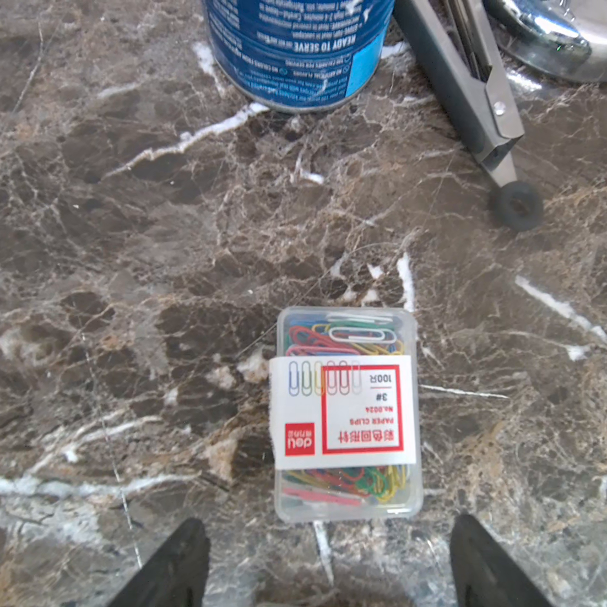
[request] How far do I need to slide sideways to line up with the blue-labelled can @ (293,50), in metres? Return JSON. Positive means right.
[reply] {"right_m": -0.015}
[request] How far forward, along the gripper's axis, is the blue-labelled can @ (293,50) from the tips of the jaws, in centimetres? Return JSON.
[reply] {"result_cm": 10.9}
